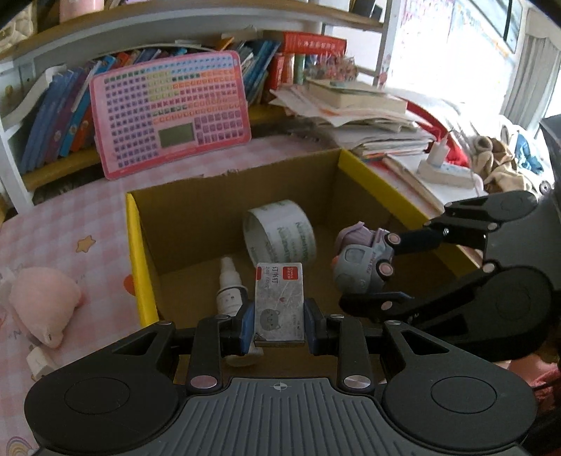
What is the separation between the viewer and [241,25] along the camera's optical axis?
521 millimetres

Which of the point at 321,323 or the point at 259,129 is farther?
the point at 259,129

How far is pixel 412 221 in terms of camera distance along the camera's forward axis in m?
0.225

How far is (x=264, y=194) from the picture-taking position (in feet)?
0.905

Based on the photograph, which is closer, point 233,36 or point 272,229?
point 272,229

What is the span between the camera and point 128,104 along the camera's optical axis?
38.1cm

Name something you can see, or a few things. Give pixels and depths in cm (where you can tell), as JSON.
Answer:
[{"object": "pink plush toy", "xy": [44, 305]}, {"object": "white charger plug", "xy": [39, 361]}, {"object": "open cardboard box", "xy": [139, 252], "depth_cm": 16.5}, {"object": "small white spray bottle", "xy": [230, 288], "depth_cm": 24.4}, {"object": "grey staple box", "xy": [279, 302], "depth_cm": 15.0}, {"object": "pink keypad board", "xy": [170, 112], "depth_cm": 43.1}]

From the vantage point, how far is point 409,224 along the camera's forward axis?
229 mm

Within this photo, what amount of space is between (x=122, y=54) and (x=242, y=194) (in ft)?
1.452

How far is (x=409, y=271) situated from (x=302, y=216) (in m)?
0.123

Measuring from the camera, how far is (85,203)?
0.365 metres

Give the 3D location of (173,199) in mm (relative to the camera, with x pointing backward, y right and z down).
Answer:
(-226, -101, -40)

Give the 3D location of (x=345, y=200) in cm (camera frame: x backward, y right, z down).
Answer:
(-30.7, 7.6, -5.0)

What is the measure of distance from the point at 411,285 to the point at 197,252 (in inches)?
9.24

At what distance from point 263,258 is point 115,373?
226 mm

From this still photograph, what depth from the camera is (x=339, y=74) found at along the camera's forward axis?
1.984ft

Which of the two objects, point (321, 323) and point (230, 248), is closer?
point (321, 323)

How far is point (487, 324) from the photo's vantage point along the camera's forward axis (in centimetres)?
8.2
